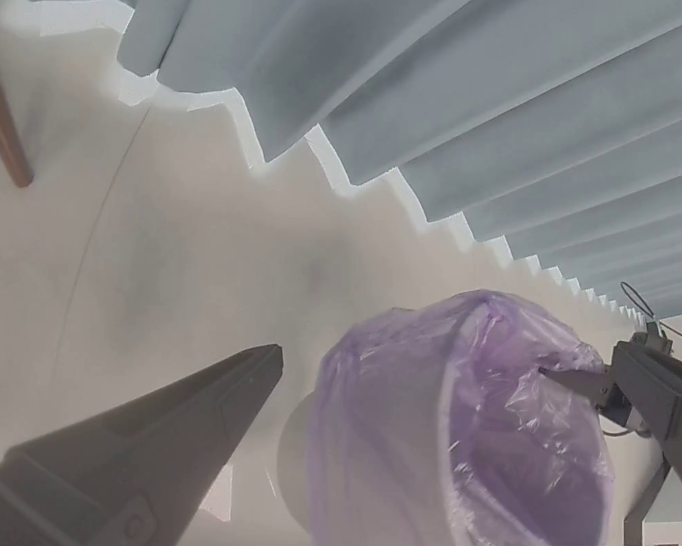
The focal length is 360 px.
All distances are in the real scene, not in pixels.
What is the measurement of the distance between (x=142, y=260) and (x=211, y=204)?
130mm

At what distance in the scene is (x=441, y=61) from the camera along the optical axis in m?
0.41

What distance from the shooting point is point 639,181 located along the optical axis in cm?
51.0

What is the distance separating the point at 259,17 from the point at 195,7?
0.08m

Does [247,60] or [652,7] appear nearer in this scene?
[652,7]

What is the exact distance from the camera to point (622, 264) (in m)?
1.02

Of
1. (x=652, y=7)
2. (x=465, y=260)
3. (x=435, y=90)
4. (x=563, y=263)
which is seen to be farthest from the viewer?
(x=563, y=263)

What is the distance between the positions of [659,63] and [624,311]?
1.93 m

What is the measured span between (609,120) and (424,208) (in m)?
0.43

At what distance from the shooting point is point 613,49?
0.27 metres

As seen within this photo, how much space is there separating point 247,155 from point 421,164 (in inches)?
13.64

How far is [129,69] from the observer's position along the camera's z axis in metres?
0.42

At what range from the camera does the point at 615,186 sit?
0.55 m

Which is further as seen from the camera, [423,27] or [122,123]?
[122,123]

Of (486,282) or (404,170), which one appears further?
(486,282)

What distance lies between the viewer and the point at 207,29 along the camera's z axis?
36.2 cm

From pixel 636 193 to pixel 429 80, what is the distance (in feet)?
1.97

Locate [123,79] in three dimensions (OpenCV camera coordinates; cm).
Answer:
(-34.1, -25.7, 45.6)

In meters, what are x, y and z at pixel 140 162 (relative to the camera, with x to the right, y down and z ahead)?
(-0.289, -0.137, 0.473)

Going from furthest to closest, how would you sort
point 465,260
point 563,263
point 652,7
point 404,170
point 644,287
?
point 644,287, point 563,263, point 465,260, point 404,170, point 652,7

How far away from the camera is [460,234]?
88.0 centimetres

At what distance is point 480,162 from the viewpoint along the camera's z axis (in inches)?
23.67

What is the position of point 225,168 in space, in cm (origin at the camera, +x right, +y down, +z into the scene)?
(-18.7, -15.5, 54.8)
